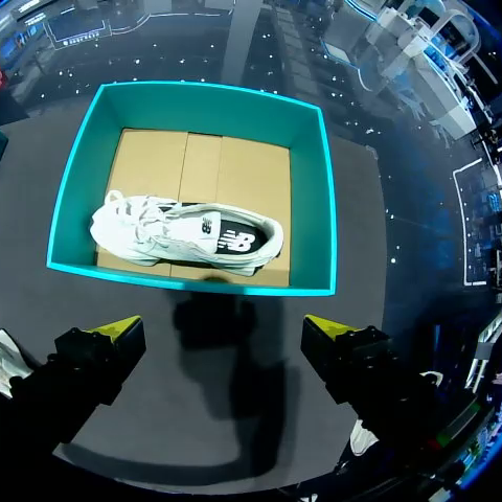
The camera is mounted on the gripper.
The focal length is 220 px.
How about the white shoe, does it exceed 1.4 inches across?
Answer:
Yes.
